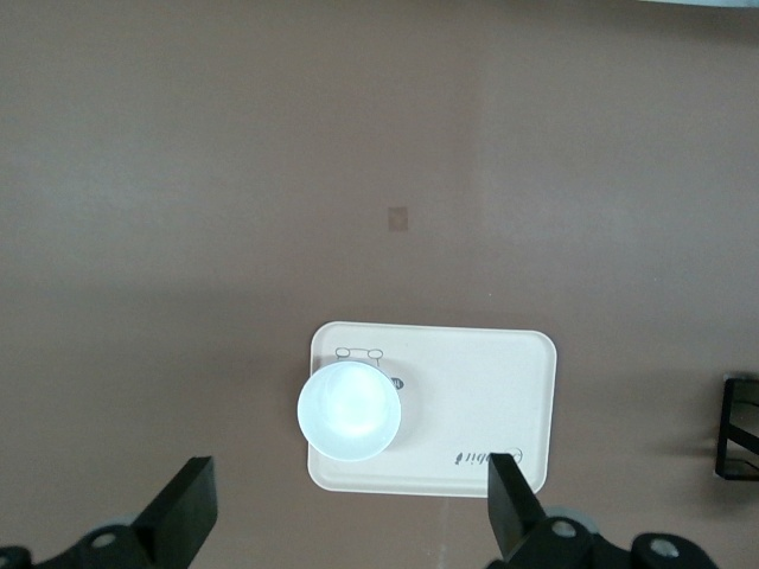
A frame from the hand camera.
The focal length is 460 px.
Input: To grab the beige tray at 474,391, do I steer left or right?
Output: Right.
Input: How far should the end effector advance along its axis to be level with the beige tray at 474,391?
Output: 41.3 centimeters.
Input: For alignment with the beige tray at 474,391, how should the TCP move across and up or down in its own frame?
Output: Right 12.6 centimeters and down 10.4 centimeters.
